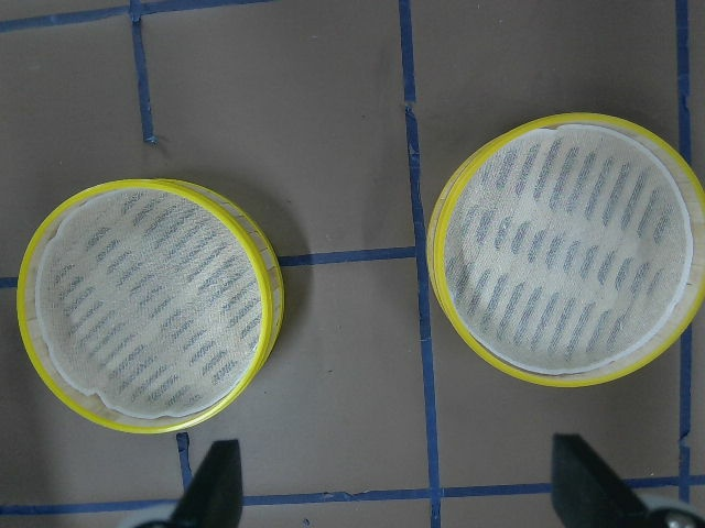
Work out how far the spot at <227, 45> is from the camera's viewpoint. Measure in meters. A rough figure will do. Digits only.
0.46
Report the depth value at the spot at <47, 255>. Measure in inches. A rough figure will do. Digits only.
17
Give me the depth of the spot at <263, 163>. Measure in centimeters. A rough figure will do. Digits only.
48
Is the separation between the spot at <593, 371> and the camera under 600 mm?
Yes
